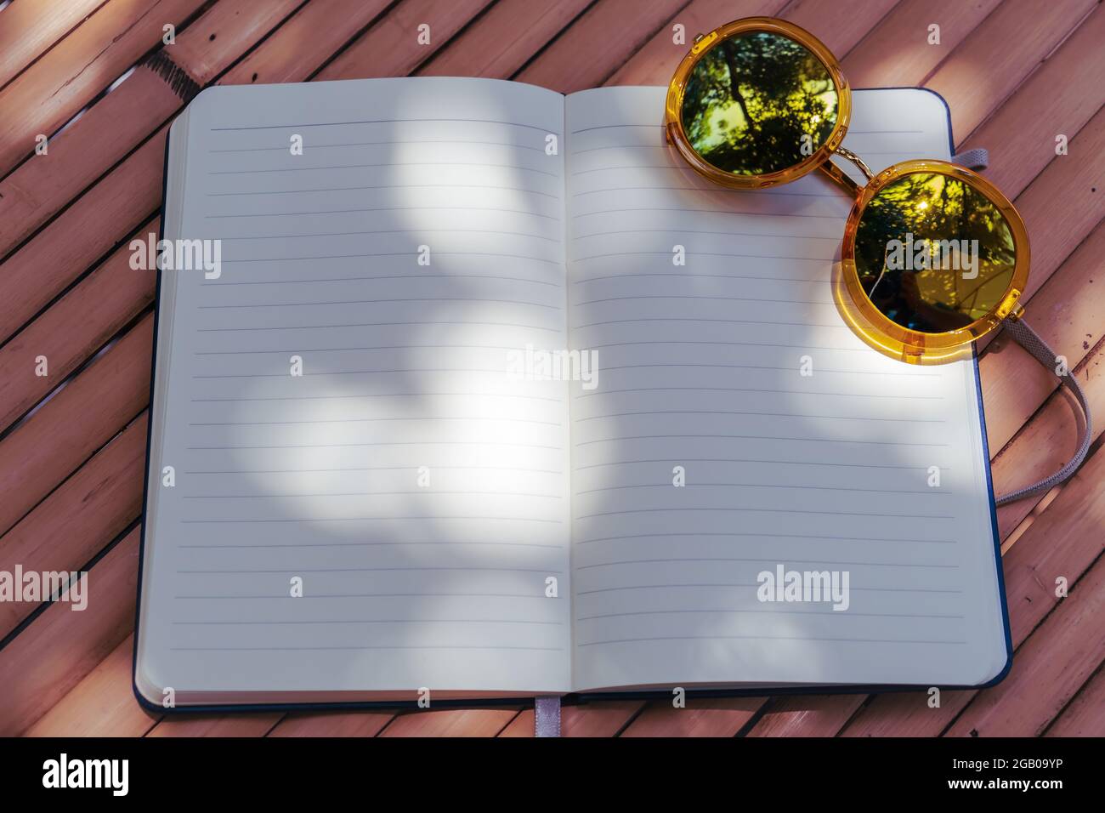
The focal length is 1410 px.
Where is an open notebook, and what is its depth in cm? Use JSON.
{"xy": [526, 457], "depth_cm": 45.6}
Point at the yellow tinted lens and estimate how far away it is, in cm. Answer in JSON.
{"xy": [934, 252], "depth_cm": 46.5}
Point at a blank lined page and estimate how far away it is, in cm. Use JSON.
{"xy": [365, 397], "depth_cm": 46.2}
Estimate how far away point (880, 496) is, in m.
0.460
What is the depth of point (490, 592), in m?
0.449
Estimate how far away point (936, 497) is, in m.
0.462
